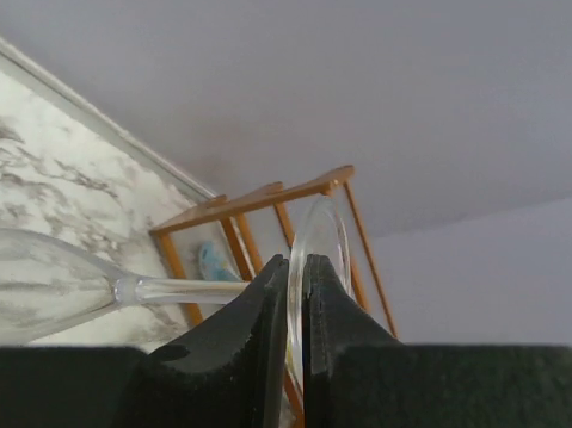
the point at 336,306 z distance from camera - 97mm
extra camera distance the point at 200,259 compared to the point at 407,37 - 223mm
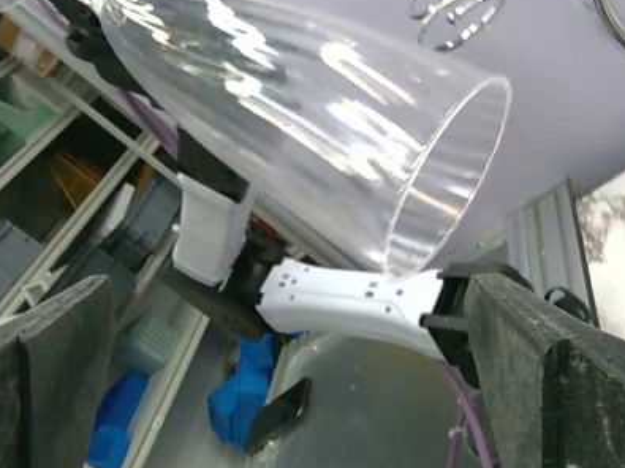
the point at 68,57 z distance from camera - 739mm
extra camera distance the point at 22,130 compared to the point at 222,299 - 1834mm
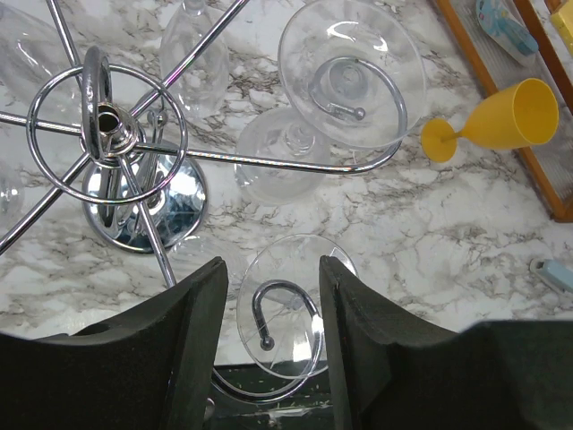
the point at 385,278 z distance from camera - 546mm
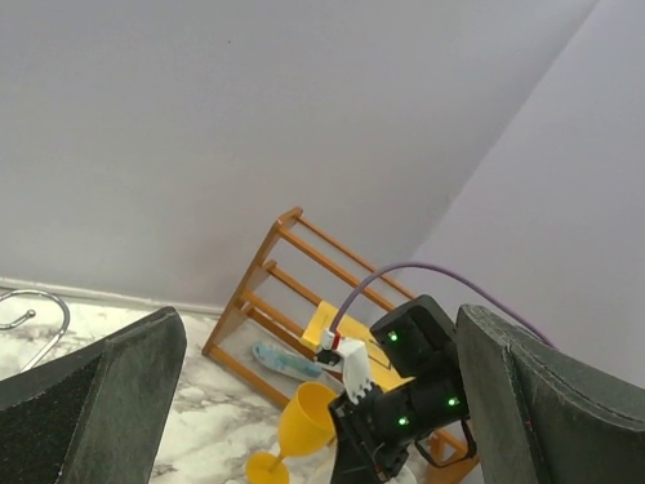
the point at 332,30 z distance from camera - 800mm
